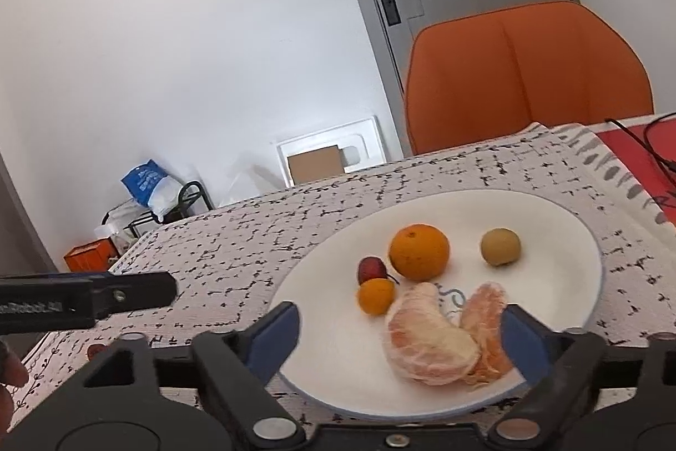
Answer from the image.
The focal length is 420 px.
How far off is the small red fruit from whoever took this picture, in inches? Answer in JSON.

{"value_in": 11.3}

Does the large orange fit in 1 inch of space side to side? Answer in JSON.

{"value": false}

Give an estimate of the distance between the white round ceramic plate @ column 564, row 216 and the small red fruit @ column 372, row 270. Report lengths in inches. Answer in JSON.

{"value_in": 5.3}

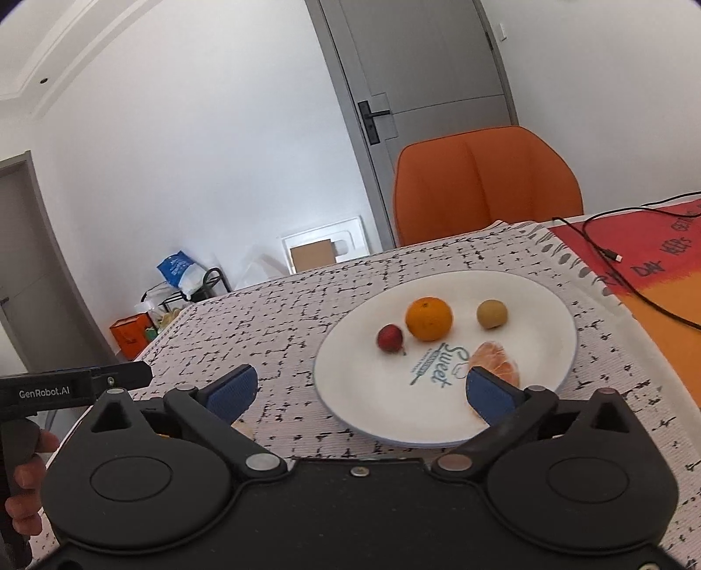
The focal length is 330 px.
How far off is the orange chair from whoever took this picture, in inches? Answer in JSON.

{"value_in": 28.9}

Give an estimate of the distance between the red fruit @ column 390, row 338 and the orange chair @ column 486, row 184. Report lengths in inches. Answer in JSON.

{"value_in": 24.1}

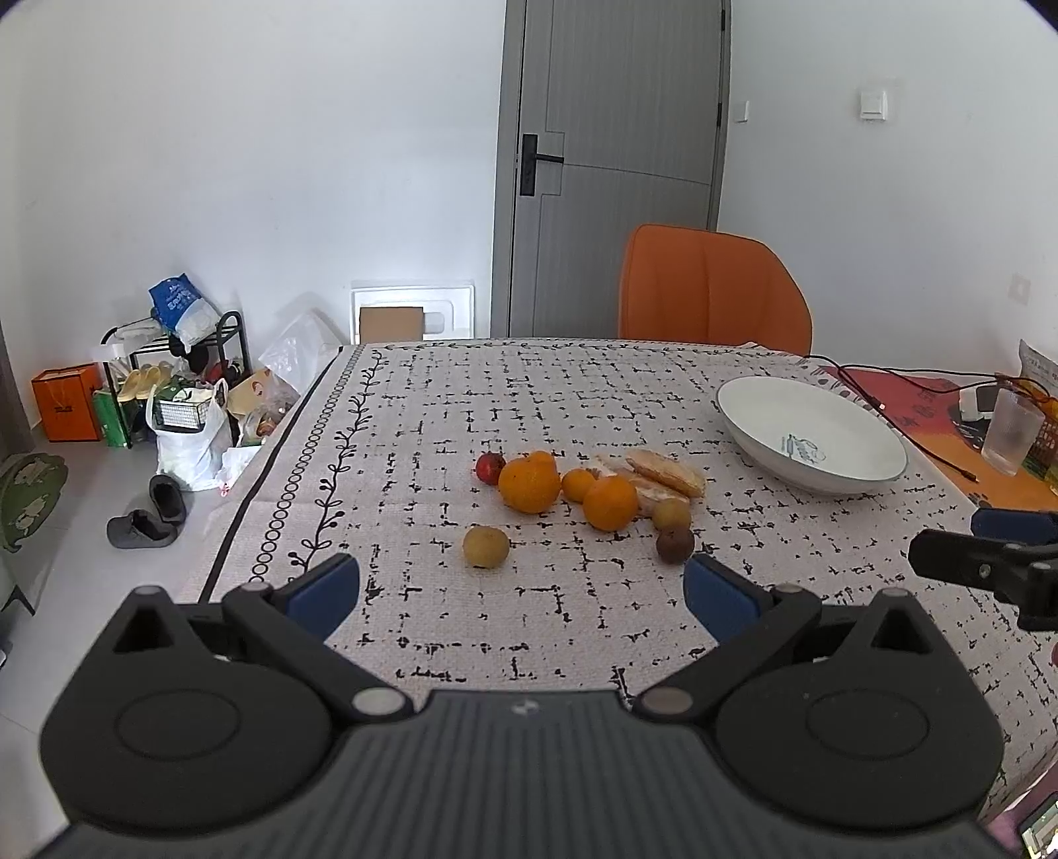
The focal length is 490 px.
How far off is the yellowish round fruit @ column 486, row 546 from whoever took this picture, in inches? Answer in JSON.

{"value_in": 11.2}

Give an estimate of the distance between the orange chair @ column 715, row 291 and the black-and-white patterned tablecloth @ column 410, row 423. Report lengths in inches. Answer in JSON.

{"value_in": 30.6}

